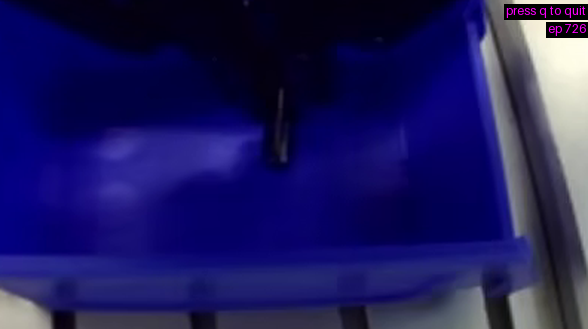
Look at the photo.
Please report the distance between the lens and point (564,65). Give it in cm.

Maybe 20.4 cm.

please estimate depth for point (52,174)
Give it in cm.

Looks like 19.4 cm.

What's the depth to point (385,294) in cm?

About 17.3 cm from the camera.

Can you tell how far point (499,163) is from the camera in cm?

16.2 cm, roughly.

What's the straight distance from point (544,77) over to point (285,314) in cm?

Around 13.0 cm.

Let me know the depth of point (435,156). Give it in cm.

Somewhere near 18.6 cm.

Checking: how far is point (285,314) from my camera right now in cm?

Estimated at 18.2 cm.

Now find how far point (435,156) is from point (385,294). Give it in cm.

About 4.9 cm apart.

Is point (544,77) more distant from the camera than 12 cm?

Yep.

